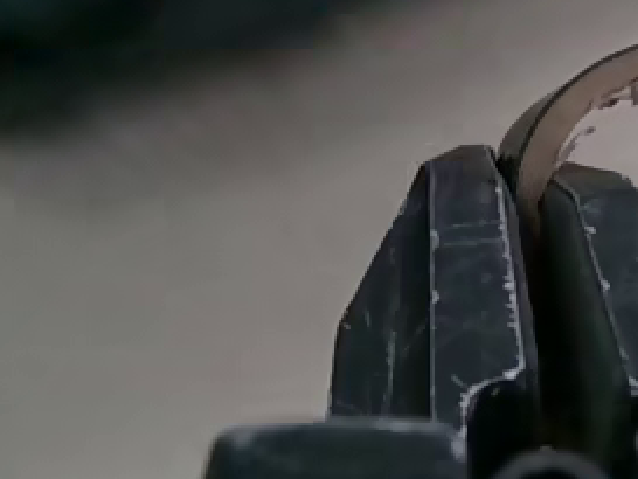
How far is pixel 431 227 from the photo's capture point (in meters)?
0.078

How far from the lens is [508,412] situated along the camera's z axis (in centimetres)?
6.3

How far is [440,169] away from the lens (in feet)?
0.298

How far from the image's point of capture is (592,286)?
0.071 meters

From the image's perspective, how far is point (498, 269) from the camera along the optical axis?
0.237 feet

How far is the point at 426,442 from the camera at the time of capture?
0.060 metres
